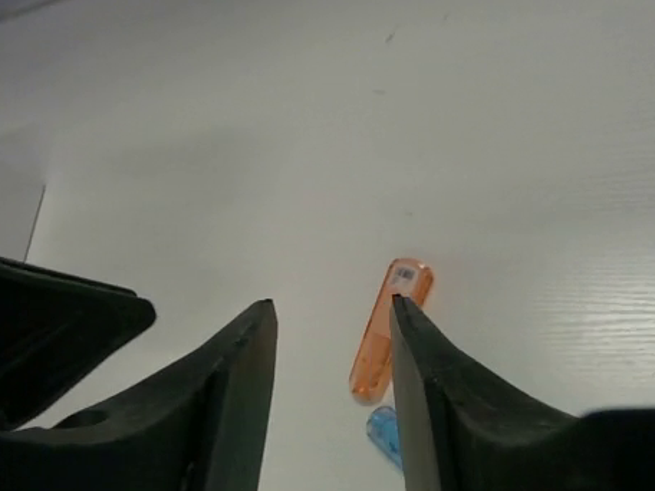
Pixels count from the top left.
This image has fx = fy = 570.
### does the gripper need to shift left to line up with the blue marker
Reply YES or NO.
NO.

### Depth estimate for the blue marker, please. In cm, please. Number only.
30.3

